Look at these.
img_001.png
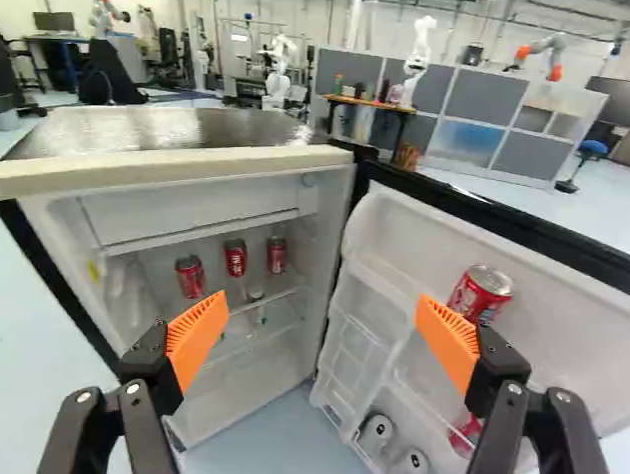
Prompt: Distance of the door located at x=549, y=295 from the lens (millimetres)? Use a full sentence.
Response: Along the camera's viewing axis, the door located at x=549, y=295 is 251 mm out.

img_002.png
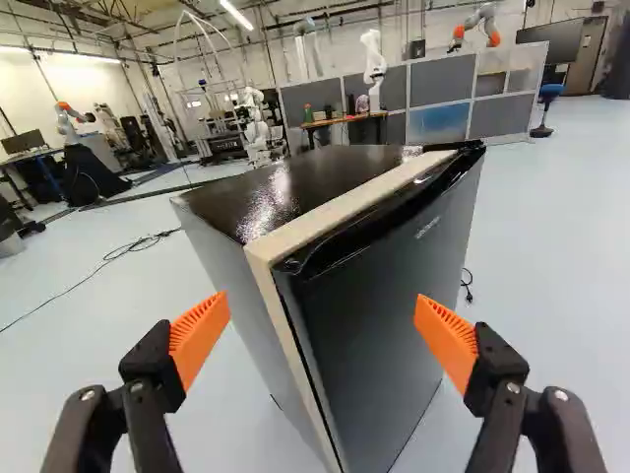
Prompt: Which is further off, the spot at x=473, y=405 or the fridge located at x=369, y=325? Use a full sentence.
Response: Of the pair the spot at x=473, y=405 and the fridge located at x=369, y=325, the one farther out is the fridge located at x=369, y=325.

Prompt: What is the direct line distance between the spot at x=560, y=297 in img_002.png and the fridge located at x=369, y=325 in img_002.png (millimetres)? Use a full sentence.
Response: The direct distance between the spot at x=560, y=297 in img_002.png and the fridge located at x=369, y=325 in img_002.png works out to 1313 mm.

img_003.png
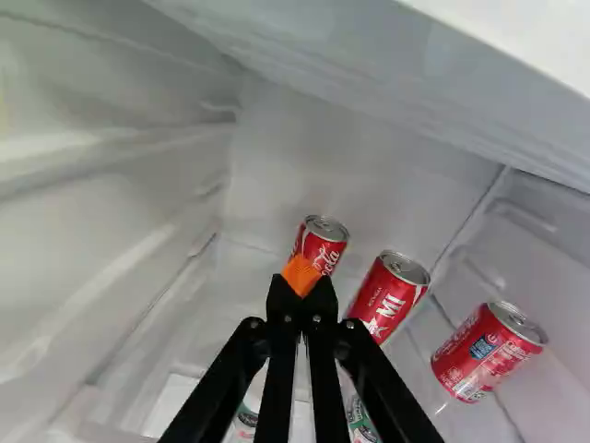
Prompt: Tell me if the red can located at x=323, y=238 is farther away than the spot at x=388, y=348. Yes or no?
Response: No

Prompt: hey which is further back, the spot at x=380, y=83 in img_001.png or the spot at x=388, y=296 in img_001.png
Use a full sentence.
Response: Comparing the spot at x=380, y=83 in img_001.png with the spot at x=388, y=296 in img_001.png, the object at greater depth is the spot at x=380, y=83 in img_001.png.

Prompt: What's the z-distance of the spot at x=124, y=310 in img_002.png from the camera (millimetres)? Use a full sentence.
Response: Looking through the camera, the spot at x=124, y=310 in img_002.png is about 1520 mm away.

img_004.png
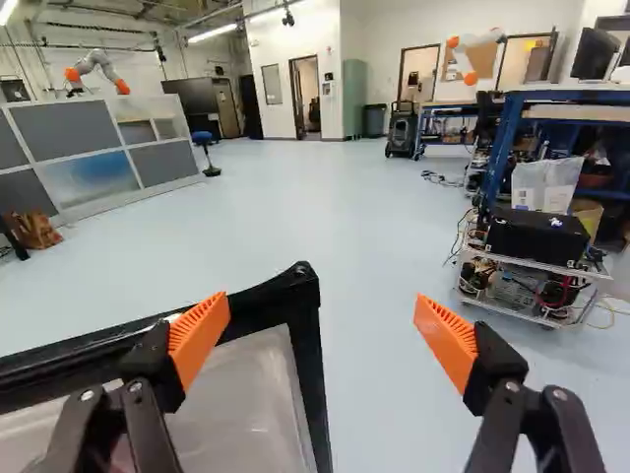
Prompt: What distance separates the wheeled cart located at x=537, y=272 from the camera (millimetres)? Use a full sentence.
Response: Judging by eye, the wheeled cart located at x=537, y=272 is 1008 mm from the camera.

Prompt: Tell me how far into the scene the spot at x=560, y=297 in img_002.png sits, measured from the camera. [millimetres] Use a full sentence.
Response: The estimated depth of the spot at x=560, y=297 in img_002.png from the camera is 1085 mm.

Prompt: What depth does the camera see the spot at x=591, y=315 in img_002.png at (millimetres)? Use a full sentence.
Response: The distance between the lens and the spot at x=591, y=315 in img_002.png is 970 mm.

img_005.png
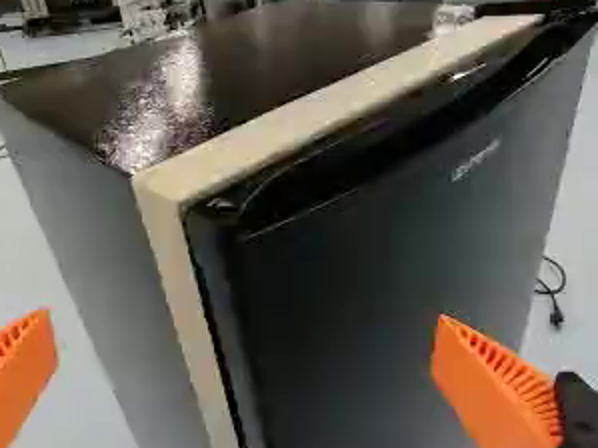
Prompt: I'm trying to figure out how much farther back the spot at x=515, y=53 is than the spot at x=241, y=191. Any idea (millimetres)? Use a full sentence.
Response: Along the depth axis, the spot at x=515, y=53 lies beyond the spot at x=241, y=191 by 166 mm.

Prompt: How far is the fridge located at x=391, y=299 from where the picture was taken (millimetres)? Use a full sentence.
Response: The distance from the camera to the fridge located at x=391, y=299 is 368 mm.

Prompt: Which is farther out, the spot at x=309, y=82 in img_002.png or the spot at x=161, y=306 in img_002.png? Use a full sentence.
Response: Of the spot at x=309, y=82 in img_002.png and the spot at x=161, y=306 in img_002.png, the one farther from the camera is the spot at x=309, y=82 in img_002.png.

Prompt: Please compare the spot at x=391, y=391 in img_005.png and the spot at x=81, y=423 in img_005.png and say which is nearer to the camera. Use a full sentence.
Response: Of the spot at x=81, y=423 in img_005.png and the spot at x=391, y=391 in img_005.png, the one nearer the lens is the spot at x=391, y=391 in img_005.png.

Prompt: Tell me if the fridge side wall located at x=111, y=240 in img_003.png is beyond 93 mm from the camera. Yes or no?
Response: Yes

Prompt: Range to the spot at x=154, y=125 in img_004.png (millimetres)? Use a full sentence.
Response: The estimated depth of the spot at x=154, y=125 in img_004.png from the camera is 3148 mm.

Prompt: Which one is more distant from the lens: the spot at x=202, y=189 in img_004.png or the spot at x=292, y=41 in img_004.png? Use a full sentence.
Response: Comparing how far the spot at x=202, y=189 in img_004.png and the spot at x=292, y=41 in img_004.png are from the camera, the farther is the spot at x=292, y=41 in img_004.png.

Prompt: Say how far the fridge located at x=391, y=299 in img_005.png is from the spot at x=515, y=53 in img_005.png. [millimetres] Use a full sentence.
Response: The Euclidean distance from the fridge located at x=391, y=299 in img_005.png to the spot at x=515, y=53 in img_005.png measures 234 mm.

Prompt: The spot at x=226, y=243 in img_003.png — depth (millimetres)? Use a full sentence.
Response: The camera sees the spot at x=226, y=243 in img_003.png at a depth of 366 mm.

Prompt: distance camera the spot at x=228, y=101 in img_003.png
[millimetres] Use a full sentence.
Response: The spot at x=228, y=101 in img_003.png is at a depth of 239 mm.

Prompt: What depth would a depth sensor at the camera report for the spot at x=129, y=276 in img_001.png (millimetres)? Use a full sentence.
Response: The distance from the camera to the spot at x=129, y=276 in img_001.png is 509 mm.

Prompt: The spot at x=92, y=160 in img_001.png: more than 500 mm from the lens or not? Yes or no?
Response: No

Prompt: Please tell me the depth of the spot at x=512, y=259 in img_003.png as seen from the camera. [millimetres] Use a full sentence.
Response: From where the picture was taken, the spot at x=512, y=259 in img_003.png is about 273 mm away.

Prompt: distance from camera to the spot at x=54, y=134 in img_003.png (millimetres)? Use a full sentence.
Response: From the lens, the spot at x=54, y=134 in img_003.png is about 85 mm away.

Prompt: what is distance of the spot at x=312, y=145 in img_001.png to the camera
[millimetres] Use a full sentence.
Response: Judging by eye, the spot at x=312, y=145 in img_001.png is 420 mm from the camera.

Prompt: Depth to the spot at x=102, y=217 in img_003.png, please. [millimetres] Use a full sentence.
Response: The spot at x=102, y=217 in img_003.png has a depth from the camera of 125 mm.

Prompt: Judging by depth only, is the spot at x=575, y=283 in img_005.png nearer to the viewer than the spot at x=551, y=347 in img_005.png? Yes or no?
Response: No

